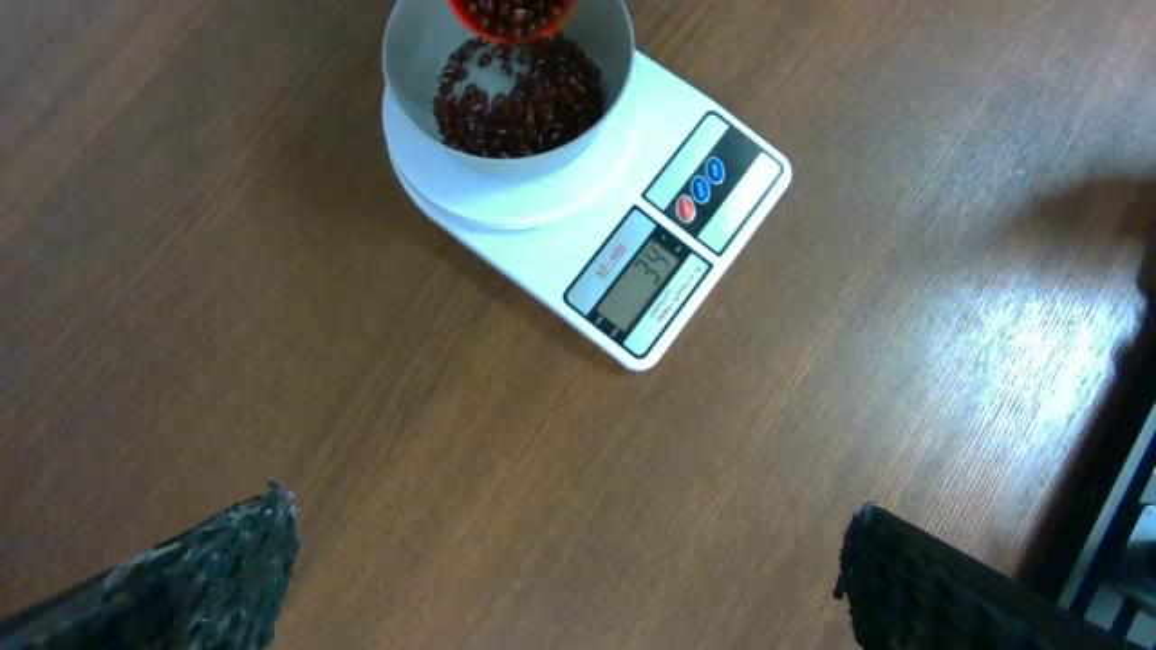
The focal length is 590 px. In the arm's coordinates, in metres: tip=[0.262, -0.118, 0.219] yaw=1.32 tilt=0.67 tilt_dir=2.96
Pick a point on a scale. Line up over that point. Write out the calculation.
Scale: at (616, 235)
Where the gripper would land: (597, 478)
Error right in the picture: about 0.011 m
Error up in the picture: about 0.131 m
Picture right, in the arm's axes = (cos(yaw), sin(yaw)) = (cos(1.32), sin(1.32)) = (0.248, 0.969)
Picture up, in the arm's axes = (-sin(yaw), cos(yaw)) = (-0.969, 0.248)
Move = error right * picture right + error up * picture up = 0.011 * (0.248, 0.969) + 0.131 * (-0.969, 0.248) = (-0.124, 0.043) m
New position = tip + move = (0.262, -0.118) + (-0.124, 0.043) = (0.138, -0.075) m
Length of the move = sqrt((-0.124)^2 + 0.043^2) = 0.131 m
Lined up before moving (within 0.02 m)? 0.131 >= 0.02, so no
